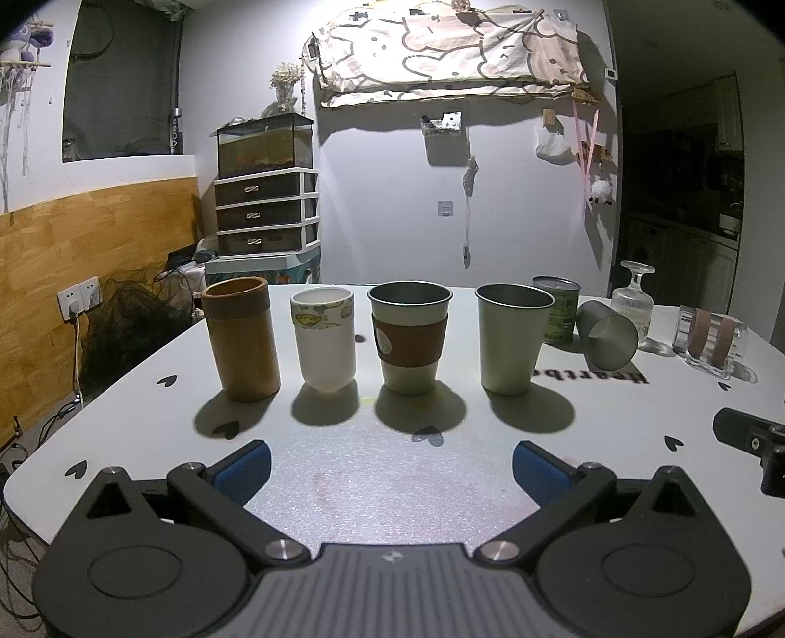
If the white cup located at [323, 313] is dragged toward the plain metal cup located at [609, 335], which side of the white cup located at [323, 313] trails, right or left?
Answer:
Left
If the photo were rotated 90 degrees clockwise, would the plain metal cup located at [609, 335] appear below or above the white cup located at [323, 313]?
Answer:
Below
